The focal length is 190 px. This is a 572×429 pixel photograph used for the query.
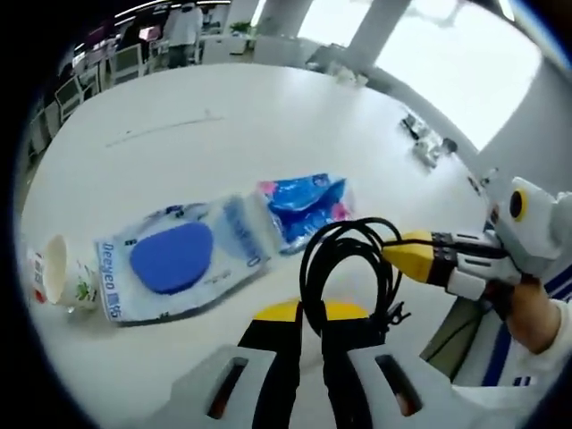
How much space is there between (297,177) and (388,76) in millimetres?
2410

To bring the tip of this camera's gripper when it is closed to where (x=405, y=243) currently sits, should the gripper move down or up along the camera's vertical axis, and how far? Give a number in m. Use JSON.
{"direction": "up", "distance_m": 0.032}

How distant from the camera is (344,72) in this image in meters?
0.848

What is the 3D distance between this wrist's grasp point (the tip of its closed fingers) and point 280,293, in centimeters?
8.7

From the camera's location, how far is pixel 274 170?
301mm

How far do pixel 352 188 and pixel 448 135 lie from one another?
6.364 feet

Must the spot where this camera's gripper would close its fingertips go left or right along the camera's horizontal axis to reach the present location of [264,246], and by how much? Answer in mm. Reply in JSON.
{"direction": "left", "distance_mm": 46}

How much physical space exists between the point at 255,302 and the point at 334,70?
1.934 meters

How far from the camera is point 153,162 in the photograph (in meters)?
0.231

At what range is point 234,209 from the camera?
0.219m

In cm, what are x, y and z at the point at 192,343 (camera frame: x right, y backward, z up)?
(-11.5, -13.9, -12.5)

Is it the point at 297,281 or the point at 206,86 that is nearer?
the point at 297,281

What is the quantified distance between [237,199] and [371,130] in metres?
0.510

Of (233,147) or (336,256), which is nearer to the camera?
(336,256)

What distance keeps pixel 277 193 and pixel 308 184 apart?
0.058 meters

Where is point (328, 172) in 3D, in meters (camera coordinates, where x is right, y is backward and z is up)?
(0.044, -0.343, 0.091)

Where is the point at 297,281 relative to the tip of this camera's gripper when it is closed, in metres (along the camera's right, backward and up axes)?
(-0.006, -0.091, -0.021)

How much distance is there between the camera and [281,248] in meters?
0.225

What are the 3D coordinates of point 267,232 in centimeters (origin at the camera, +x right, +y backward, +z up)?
(-4.7, -23.8, -1.5)

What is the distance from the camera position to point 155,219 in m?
0.185

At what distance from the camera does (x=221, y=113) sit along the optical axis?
0.351m

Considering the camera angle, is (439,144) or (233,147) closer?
(233,147)

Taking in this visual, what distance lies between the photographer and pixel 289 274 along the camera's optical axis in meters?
0.217

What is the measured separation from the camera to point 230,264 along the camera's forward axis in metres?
0.190

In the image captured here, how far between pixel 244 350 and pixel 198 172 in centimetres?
26.7

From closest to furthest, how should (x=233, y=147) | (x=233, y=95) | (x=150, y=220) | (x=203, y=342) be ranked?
(x=203, y=342) → (x=150, y=220) → (x=233, y=147) → (x=233, y=95)

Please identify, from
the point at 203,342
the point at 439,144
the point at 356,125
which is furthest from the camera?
the point at 439,144
